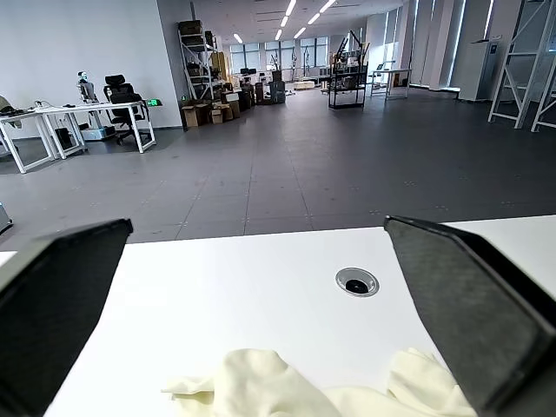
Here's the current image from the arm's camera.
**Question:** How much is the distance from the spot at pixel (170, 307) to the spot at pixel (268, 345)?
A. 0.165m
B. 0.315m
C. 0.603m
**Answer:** A

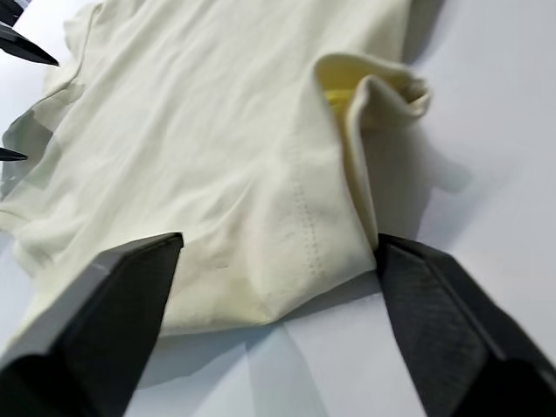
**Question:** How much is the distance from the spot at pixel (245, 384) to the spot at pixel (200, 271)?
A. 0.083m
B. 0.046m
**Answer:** B

